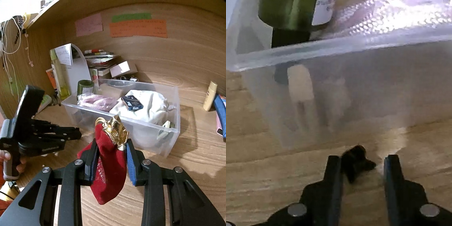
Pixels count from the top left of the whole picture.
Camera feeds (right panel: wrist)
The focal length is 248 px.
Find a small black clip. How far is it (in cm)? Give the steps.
Location: (358, 156)
Edges: (346, 150), (362, 173)
Apparent span = √((362 − 346)² + (173 − 150)²) = 28 px
Real span ≈ 1.5 cm
Distance from the camera = focal length × real span / apparent span = 248 × 1.5 / 28 = 13.3 cm
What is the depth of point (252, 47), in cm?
9.4
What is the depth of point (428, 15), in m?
0.086
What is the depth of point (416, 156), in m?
0.138
